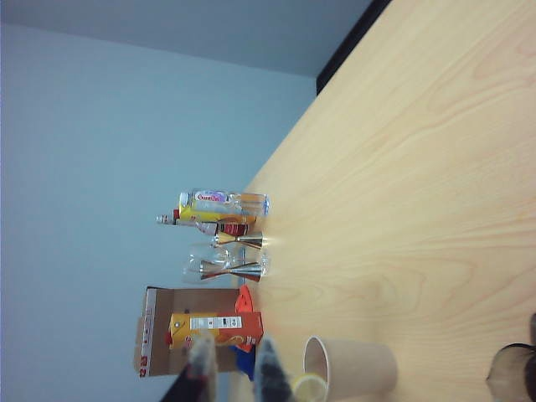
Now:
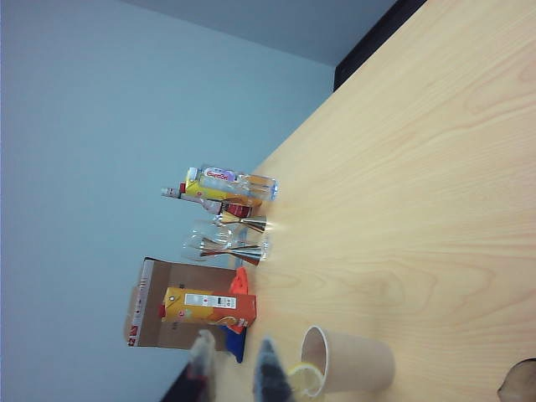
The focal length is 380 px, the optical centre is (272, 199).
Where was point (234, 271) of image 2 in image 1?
[238, 290]
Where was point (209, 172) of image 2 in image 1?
[200, 196]
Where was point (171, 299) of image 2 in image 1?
[176, 325]
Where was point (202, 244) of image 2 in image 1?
[201, 268]
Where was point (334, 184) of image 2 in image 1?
[321, 194]
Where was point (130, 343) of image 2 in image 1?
[141, 374]
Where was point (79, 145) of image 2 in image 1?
[71, 183]
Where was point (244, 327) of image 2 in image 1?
[253, 345]
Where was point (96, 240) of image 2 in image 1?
[98, 275]
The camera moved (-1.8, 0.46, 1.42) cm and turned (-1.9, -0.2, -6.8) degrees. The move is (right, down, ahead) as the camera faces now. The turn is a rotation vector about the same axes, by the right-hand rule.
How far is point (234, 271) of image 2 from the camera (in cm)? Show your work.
In image 1: (238, 290)
Lens distortion: small
With the camera's turn undone = (238, 290) rotated by (1.9, 0.2, 6.8) degrees = (230, 272)
Parallax in x = 230 - 234 = -4 px, too small to triangulate
Depth by eye ≈ 125.2 cm
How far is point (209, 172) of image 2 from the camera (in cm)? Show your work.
In image 1: (200, 196)
Lens distortion: small
With the camera's turn undone = (200, 196) rotated by (1.9, 0.2, 6.8) degrees = (203, 175)
Parallax in x = 203 - 209 = -6 px, too small to triangulate
Depth by eye ≈ 99.5 cm
